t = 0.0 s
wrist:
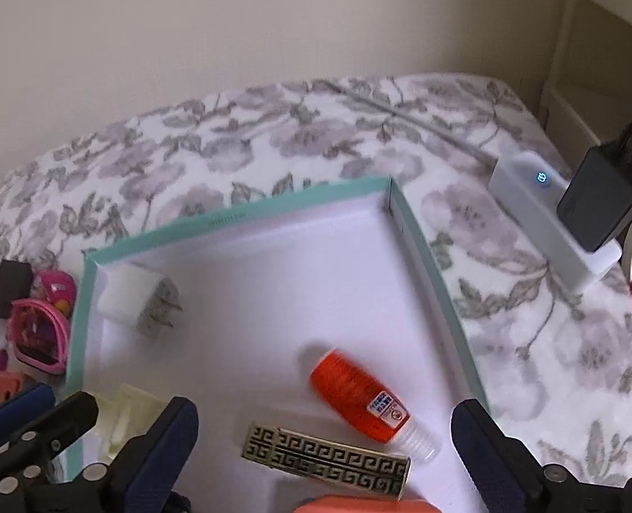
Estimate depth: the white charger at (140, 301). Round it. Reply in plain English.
0.19 m or so.
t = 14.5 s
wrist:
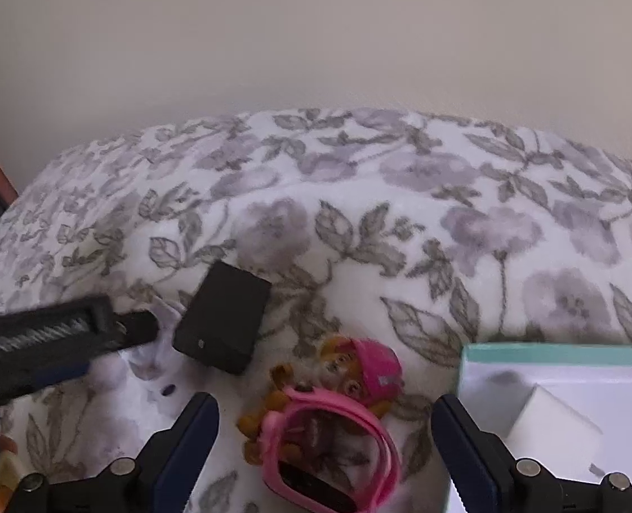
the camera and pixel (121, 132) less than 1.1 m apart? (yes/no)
Yes.
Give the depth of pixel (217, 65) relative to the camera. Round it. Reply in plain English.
Looks like 0.40 m.
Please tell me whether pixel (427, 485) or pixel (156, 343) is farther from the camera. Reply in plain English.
Pixel (156, 343) is further.
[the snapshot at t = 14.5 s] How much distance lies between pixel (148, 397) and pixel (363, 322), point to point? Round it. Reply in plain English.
About 0.14 m, straight-line.
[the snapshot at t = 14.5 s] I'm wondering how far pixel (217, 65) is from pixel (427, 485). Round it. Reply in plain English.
Straight line: 0.48 m.
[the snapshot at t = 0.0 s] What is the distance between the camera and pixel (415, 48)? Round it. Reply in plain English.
Maybe 0.37 m.
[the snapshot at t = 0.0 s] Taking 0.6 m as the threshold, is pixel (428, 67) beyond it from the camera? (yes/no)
No.
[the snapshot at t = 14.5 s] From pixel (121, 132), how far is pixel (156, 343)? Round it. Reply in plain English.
Somewhere around 0.52 m.
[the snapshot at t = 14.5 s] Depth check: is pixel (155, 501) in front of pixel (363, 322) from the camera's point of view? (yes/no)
Yes.
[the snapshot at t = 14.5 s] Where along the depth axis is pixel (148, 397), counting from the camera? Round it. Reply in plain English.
Roughly 0.18 m from the viewpoint.
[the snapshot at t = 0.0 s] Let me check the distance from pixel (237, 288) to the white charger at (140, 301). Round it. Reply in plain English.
Around 0.06 m.
